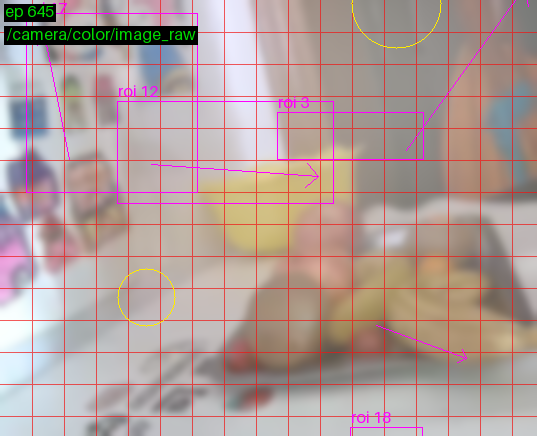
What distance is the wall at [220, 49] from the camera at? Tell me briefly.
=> 0.812 meters.
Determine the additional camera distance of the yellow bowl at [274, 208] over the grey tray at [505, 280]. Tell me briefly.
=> 0.283 meters, approximately.
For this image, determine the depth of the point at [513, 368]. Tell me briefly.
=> I'd estimate 0.250 meters.
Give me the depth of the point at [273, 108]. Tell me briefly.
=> It's roughly 0.803 meters from the lens.
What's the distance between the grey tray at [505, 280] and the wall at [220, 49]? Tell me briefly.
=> My estimate is 0.614 meters.
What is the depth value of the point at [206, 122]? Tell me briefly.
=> The depth is 0.770 meters.
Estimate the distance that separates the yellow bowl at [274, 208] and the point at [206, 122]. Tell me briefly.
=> Around 0.223 meters, point to point.
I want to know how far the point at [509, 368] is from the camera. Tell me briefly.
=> That's 0.252 meters.
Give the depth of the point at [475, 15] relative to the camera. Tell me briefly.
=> I'd say 1.097 meters.
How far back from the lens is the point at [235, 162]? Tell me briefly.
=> Roughly 0.817 meters from the viewpoint.
